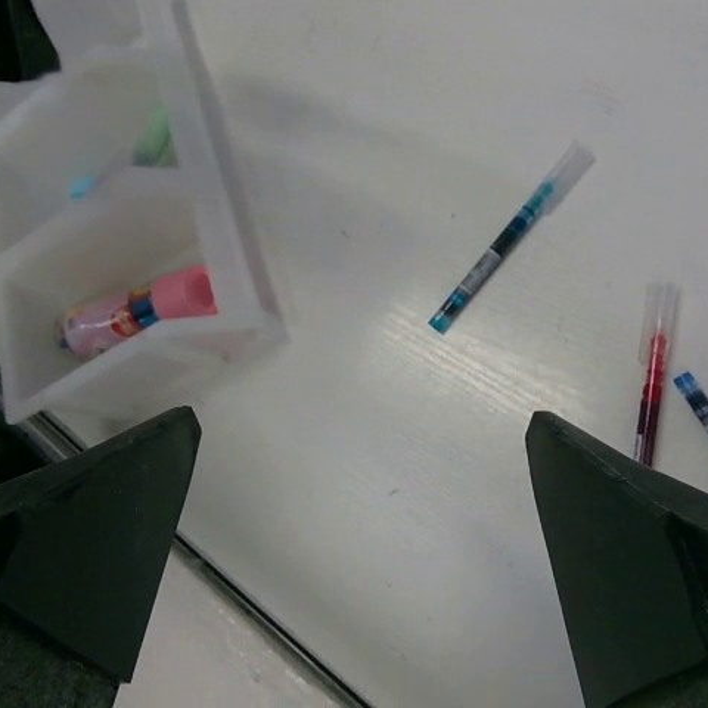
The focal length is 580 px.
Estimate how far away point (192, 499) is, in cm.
40.6
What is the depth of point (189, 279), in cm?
39.9
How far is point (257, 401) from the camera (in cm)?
40.2
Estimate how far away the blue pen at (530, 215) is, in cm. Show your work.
Real size ≈ 14.2 cm
Endpoints: (438, 330), (586, 148)
Apparent size = √((586 − 438)² + (330 − 148)²) = 235 px
Distance from the camera = focal length × real size / apparent size = 580 × 14.2 / 235 = 35.0 cm
